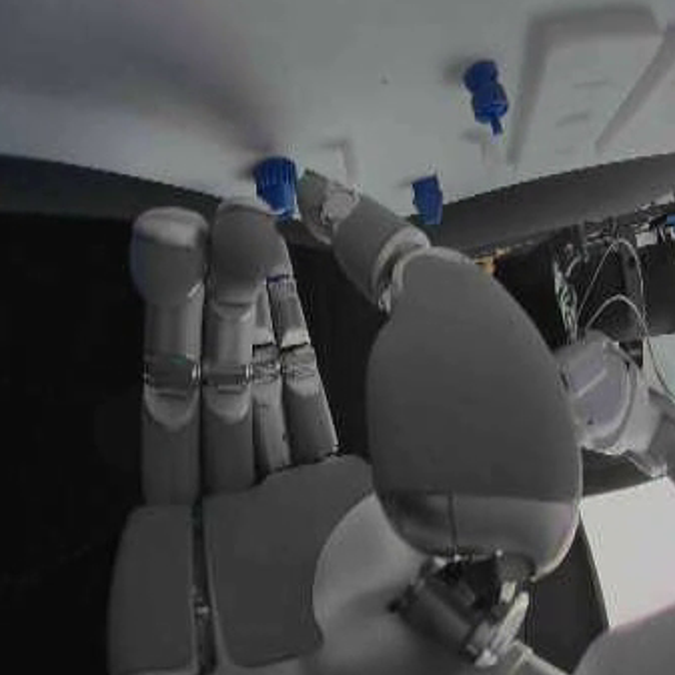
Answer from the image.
* **Euclidean the point at (421, 207)–the point at (497, 33) (inches):** 4.4
* **true distance the point at (265, 57) to the point at (391, 157) (inches):** 3.5
* **the point at (265, 57) depth estimate (inches):** 2.4
* **distant one of the point at (423, 7), the point at (391, 157):** point at (391, 157)
* **camera depth of the point at (497, 33) (inches):** 2.1
* **the point at (423, 7) to the point at (531, 175) straight line (inches):** 7.0
* **camera range to the point at (421, 207) (inches):** 6.5
* **the point at (531, 175) distance to camera (inches):** 6.4
